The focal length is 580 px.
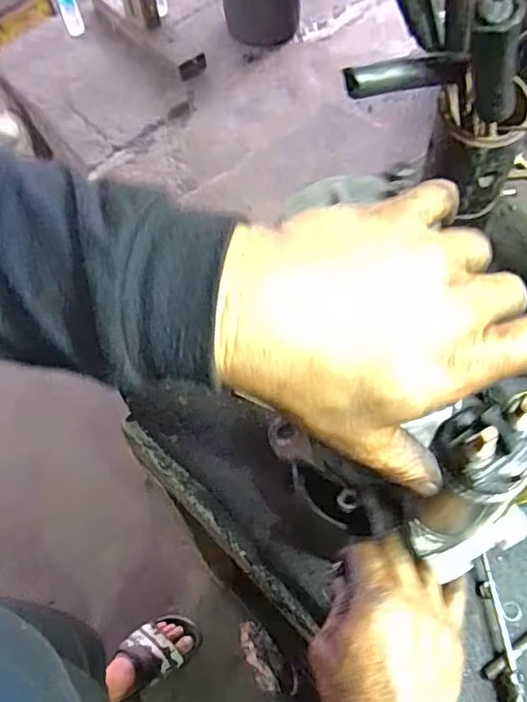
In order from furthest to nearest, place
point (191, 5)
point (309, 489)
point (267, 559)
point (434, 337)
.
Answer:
point (191, 5)
point (267, 559)
point (309, 489)
point (434, 337)

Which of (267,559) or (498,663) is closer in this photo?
(498,663)

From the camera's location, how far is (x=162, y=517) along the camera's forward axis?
1250 mm

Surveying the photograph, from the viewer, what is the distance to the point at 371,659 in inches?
11.86

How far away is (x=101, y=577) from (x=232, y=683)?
0.357 m

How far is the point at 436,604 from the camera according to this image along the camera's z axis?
334 mm

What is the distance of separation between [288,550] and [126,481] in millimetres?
851

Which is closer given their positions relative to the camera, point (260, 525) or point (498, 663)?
point (498, 663)

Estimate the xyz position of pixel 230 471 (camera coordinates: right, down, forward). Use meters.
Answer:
(-0.031, 0.123, 0.564)

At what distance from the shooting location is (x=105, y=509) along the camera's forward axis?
1269mm

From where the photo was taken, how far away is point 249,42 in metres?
2.258

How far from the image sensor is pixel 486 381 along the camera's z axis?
0.770 ft

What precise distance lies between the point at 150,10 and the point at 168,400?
1908mm

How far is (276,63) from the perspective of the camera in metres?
2.253

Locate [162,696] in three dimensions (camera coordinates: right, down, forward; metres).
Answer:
(-0.211, 0.717, 1.098)

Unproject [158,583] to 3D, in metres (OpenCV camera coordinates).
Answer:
(-0.222, 0.501, 1.182)

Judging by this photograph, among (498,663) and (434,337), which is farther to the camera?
(498,663)

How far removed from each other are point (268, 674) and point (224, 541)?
728 millimetres

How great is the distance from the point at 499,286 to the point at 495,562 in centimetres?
34.4

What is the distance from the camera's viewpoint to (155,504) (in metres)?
1.262

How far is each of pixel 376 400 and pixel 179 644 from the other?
108.2 cm

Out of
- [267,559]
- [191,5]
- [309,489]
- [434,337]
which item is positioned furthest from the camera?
[191,5]

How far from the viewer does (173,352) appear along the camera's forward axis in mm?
221
